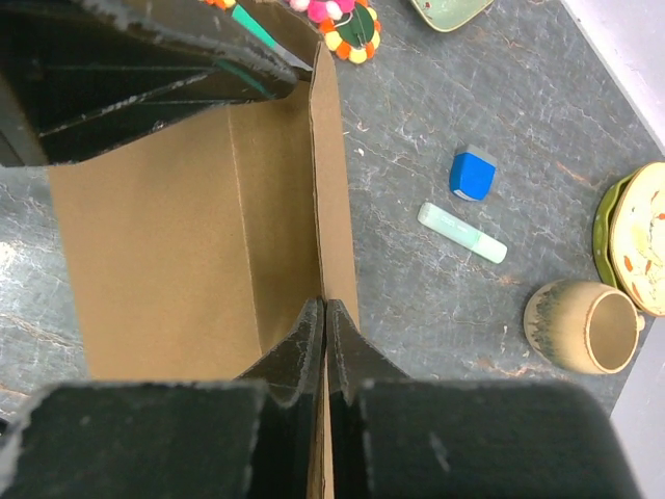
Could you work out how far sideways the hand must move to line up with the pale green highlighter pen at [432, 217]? right 10.8 centimetres
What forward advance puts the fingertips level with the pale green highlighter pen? 21.5 centimetres
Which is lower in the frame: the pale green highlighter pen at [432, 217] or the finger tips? the finger tips
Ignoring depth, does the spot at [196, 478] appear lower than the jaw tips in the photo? yes
